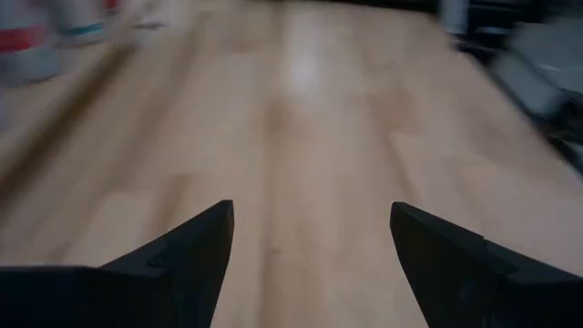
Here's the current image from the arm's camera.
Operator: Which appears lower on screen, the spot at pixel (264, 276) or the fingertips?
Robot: the spot at pixel (264, 276)
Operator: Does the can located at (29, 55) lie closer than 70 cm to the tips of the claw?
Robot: yes
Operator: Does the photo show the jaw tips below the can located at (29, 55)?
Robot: yes
